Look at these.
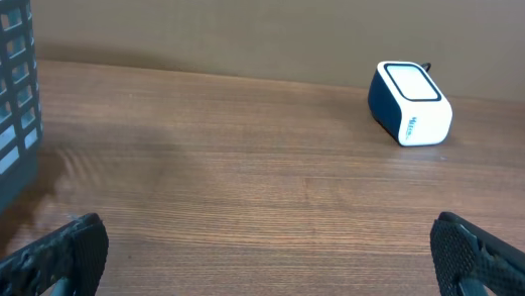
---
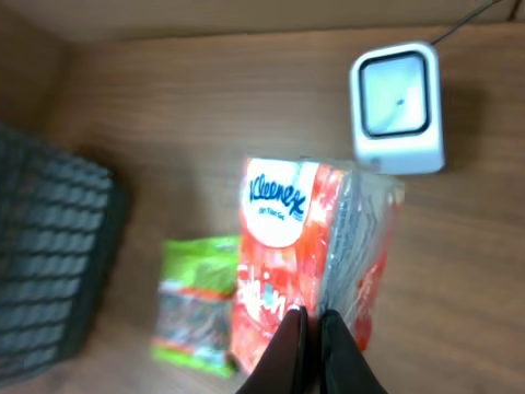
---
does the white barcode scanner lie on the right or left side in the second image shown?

Right

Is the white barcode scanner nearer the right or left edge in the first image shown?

Right

